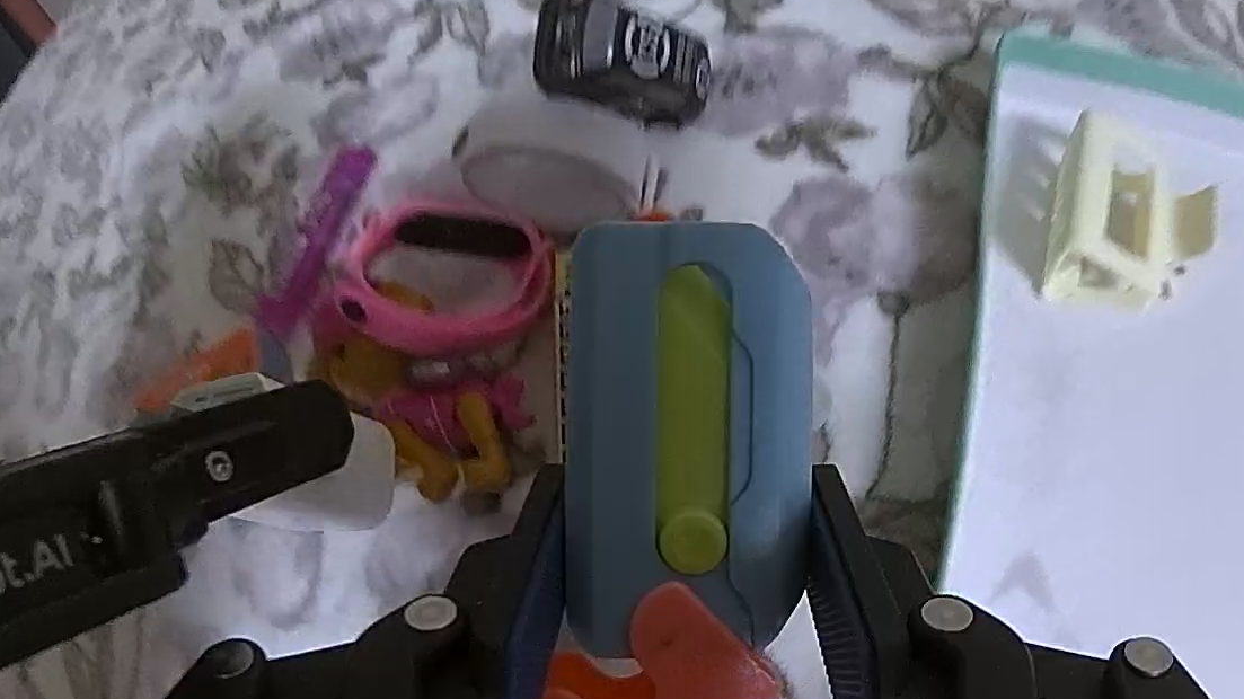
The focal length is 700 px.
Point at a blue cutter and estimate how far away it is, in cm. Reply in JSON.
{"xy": [684, 408], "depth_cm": 10.5}
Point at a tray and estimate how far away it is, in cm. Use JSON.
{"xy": [1229, 408], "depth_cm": 15.7}
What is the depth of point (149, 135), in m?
0.319
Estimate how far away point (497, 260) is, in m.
0.228
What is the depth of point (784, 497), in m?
0.104
